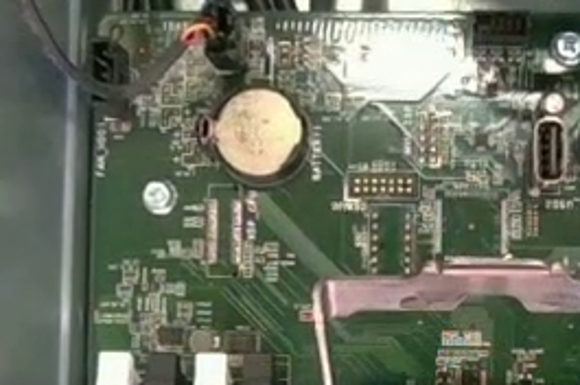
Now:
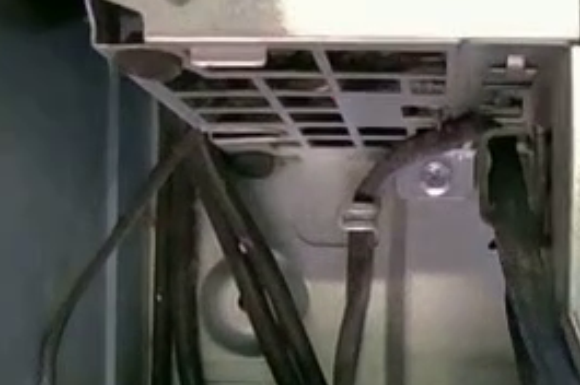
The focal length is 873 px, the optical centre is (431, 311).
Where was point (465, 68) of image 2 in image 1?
out of view
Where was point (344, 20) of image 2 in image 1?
out of view
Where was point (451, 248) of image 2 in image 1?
out of view
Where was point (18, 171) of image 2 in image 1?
out of view
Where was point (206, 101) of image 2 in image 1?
out of view
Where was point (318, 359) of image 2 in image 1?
out of view
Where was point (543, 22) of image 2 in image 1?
out of view
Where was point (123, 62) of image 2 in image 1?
out of view
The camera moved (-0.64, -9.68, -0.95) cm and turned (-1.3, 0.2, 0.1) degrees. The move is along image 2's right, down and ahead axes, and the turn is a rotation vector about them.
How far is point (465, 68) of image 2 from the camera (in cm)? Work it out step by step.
Same point in image 1: out of view, so can't triangulate
Estimated depth: about 14.6 cm
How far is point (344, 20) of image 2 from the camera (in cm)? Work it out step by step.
Same point in image 1: out of view, so can't triangulate
Estimated depth: about 13.2 cm
